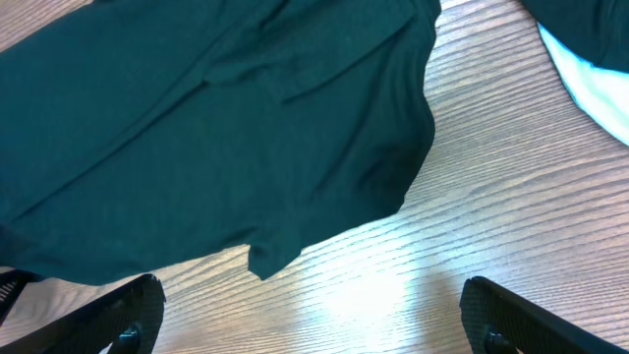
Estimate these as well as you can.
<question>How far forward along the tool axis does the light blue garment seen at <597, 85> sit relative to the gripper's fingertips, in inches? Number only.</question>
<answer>7.4</answer>
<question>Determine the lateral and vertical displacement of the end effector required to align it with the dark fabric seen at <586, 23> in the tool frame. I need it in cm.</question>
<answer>20.8 to the right and 7.7 up</answer>
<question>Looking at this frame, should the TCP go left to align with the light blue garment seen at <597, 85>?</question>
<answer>no</answer>
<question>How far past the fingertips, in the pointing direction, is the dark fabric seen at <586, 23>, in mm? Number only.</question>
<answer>197</answer>
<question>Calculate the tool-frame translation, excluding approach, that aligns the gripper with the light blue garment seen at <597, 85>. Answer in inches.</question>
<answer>8.9 to the right and 1.3 up</answer>
